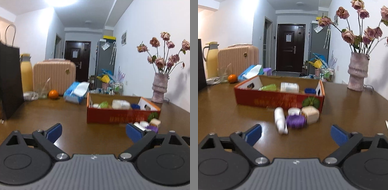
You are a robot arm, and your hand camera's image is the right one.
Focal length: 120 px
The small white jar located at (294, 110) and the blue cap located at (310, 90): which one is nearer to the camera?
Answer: That would be the small white jar.
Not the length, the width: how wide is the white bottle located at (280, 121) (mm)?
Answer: It's about 30 mm across.
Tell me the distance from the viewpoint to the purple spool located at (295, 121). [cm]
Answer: That's 31.7 cm.
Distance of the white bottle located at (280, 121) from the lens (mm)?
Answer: Depth: 307 mm.
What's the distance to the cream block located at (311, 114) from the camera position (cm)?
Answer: 33.9 cm.
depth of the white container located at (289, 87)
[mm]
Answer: 528 mm.
